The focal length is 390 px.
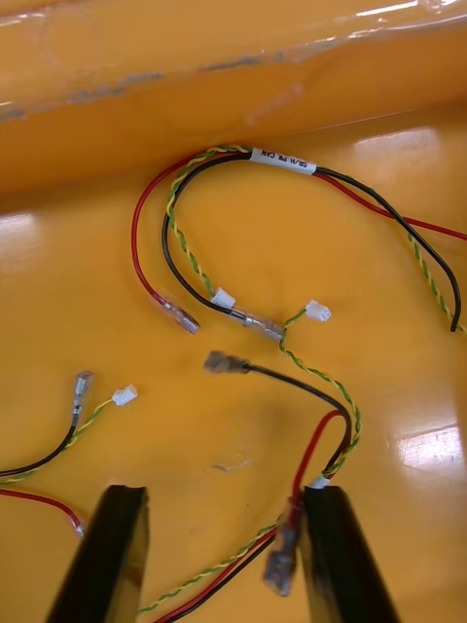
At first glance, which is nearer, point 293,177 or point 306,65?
point 306,65

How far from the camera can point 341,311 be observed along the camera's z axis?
0.154 meters

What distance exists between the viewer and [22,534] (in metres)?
0.166

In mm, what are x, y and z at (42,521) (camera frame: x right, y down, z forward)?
(-80, 91, 165)

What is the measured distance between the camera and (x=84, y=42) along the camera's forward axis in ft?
0.236

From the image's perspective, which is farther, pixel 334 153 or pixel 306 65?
pixel 334 153

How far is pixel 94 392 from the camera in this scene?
0.154m

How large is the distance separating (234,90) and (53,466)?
155 millimetres

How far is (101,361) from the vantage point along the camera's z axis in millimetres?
151

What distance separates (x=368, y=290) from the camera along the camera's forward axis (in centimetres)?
15.3

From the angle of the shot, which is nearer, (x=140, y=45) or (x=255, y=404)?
(x=140, y=45)

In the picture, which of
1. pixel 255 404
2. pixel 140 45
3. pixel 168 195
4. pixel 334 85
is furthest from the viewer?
pixel 255 404

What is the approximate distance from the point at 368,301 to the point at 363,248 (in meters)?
0.021

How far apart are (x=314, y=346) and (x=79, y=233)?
0.101 m

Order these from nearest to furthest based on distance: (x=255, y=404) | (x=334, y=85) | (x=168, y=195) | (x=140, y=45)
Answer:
(x=140, y=45) < (x=334, y=85) < (x=168, y=195) < (x=255, y=404)

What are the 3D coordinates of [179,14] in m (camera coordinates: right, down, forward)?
(-0.009, -0.057, 0.072)

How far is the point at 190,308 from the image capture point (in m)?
0.149

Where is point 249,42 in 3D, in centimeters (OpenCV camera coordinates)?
(0.5, -5.3, 7.4)

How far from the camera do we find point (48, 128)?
8.7cm

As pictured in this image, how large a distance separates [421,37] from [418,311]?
0.104m

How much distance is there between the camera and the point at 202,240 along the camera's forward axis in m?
0.144

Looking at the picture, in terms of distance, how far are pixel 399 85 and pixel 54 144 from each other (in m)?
0.097
